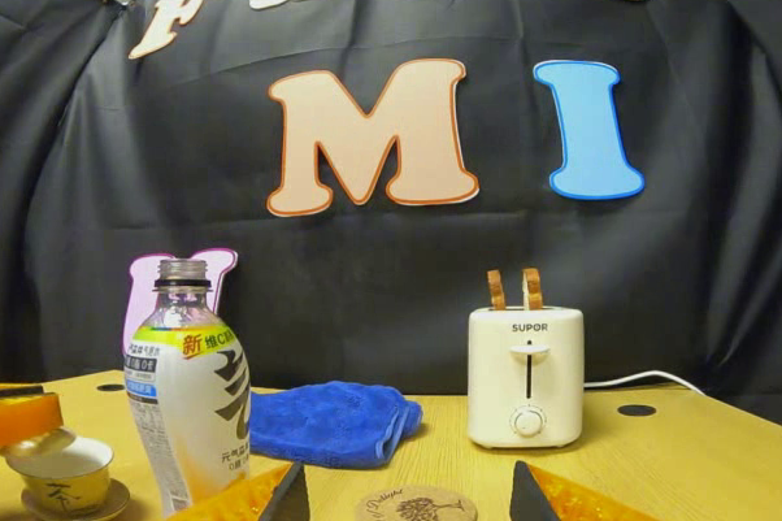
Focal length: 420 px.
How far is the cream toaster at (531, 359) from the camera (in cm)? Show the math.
Physical size ≈ 12.5 cm
Edges: (468, 359), (583, 359)
Size in pixels = 583 − 468 = 115 px
Depth = focal length × physical size / size in pixels = 420 × 12.5 / 115 = 45.7 cm
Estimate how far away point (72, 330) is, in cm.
78.3
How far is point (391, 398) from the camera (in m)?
0.525
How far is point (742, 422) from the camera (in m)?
0.412
